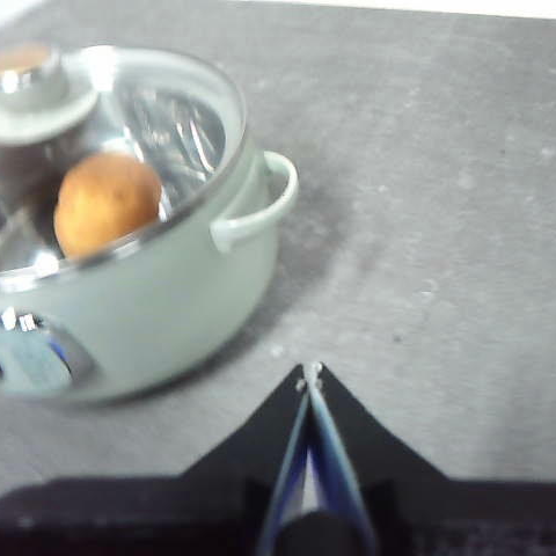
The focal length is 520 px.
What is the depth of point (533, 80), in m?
0.57
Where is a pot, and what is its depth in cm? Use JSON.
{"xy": [37, 323], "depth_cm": 26.9}
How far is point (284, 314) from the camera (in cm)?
39.7
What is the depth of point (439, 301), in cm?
39.0
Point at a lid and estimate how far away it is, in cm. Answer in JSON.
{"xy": [48, 109], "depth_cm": 29.5}
